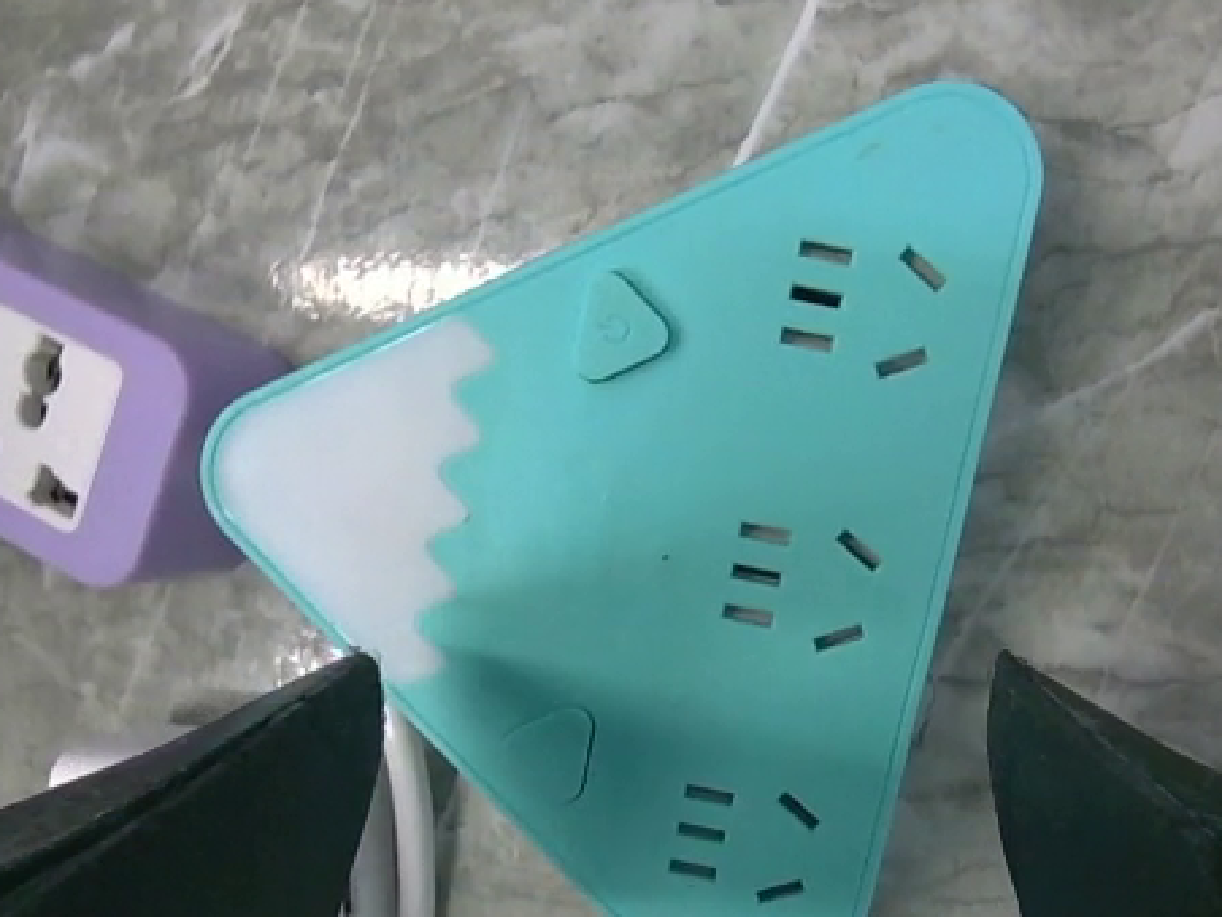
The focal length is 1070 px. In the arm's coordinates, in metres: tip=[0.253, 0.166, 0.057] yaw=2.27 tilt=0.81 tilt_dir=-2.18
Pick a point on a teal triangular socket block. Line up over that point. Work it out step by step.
Teal triangular socket block: pixel (650, 593)
Where the gripper would land: (702, 668)
Error right in the image: about -0.007 m
Error up in the image: about 0.011 m
Image right, in the arm's axes = (cos(yaw), sin(yaw)) = (cos(2.27), sin(2.27)) = (-0.644, 0.765)
Image up, in the arm's axes = (-sin(yaw), cos(yaw)) = (-0.765, -0.644)
Move = error right * image right + error up * image up = -0.007 * (-0.644, 0.765) + 0.011 * (-0.765, -0.644) = (-0.004, -0.012) m
Goal = tip + move = (0.253, 0.166) + (-0.004, -0.012) = (0.249, 0.154) m
Distance to move = sqrt((-0.004)^2 + (-0.012)^2) = 0.013 m
Already lined up (within 0.02 m)? 0.013 < 0.02, so yes
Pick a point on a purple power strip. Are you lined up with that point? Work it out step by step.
Purple power strip: pixel (139, 526)
Where the gripper would land: (702, 668)
Error right in the image: about -0.107 m
Error up in the image: about 0.019 m
Image right, in the arm's axes = (cos(yaw), sin(yaw)) = (cos(2.27), sin(2.27)) = (-0.644, 0.765)
Image up, in the arm's axes = (-sin(yaw), cos(yaw)) = (-0.765, -0.644)
Move = error right * image right + error up * image up = -0.107 * (-0.644, 0.765) + 0.019 * (-0.765, -0.644) = (0.054, -0.094) m
Goal = tip + move = (0.253, 0.166) + (0.054, -0.094) = (0.307, 0.072) m
Distance to move = sqrt(0.054^2 + (-0.094)^2) = 0.108 m
Lined up (within 0.02 m)? 0.108 >= 0.02, so no
